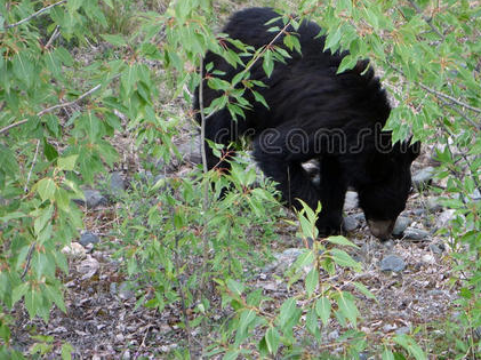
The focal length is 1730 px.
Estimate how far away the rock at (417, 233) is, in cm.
1082.0
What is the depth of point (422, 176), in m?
12.168
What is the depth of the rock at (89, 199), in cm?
1159.4
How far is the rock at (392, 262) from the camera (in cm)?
994.5
